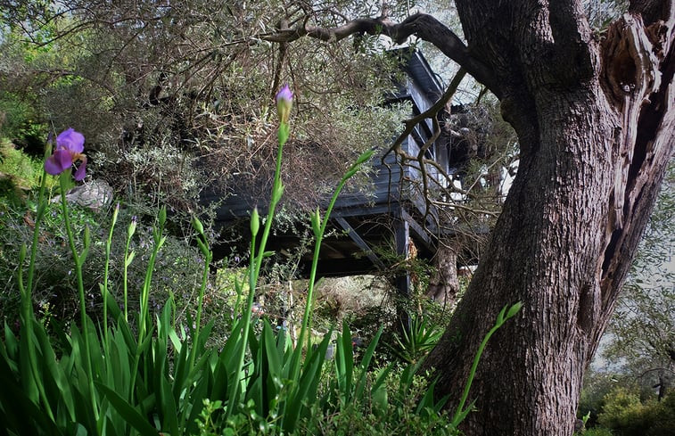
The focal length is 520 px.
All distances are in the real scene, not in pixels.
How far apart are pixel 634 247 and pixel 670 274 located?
4.81m

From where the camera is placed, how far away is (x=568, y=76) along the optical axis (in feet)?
9.00

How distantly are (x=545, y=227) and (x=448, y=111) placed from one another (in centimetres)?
530

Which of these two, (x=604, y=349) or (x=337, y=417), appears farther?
(x=604, y=349)

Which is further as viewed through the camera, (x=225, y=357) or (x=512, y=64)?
(x=512, y=64)

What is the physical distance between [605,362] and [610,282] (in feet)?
29.9

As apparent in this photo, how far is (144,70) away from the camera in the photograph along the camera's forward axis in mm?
4785

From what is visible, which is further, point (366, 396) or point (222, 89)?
point (222, 89)

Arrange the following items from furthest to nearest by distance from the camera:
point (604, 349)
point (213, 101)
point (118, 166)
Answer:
point (604, 349) → point (118, 166) → point (213, 101)

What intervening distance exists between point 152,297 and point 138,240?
1.06 meters

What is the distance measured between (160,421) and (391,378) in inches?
51.7

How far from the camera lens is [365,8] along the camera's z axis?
14.0 ft

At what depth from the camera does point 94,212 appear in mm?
5453

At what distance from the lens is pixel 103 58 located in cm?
552

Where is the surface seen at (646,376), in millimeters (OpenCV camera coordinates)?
(5488, 2823, 9227)

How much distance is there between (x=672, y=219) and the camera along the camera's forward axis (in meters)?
6.90

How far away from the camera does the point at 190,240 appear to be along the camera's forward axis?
5984 millimetres

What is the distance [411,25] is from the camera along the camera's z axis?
3.71 metres

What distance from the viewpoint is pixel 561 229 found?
8.07 ft

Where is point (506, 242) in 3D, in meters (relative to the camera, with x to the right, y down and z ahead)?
(0.85, 0.13, 2.60)

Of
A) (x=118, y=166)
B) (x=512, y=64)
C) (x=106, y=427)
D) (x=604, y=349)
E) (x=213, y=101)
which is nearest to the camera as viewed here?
(x=106, y=427)

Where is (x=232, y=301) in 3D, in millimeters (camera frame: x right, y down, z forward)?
(-1044, 831, 5145)

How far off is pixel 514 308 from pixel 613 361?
33.1 ft
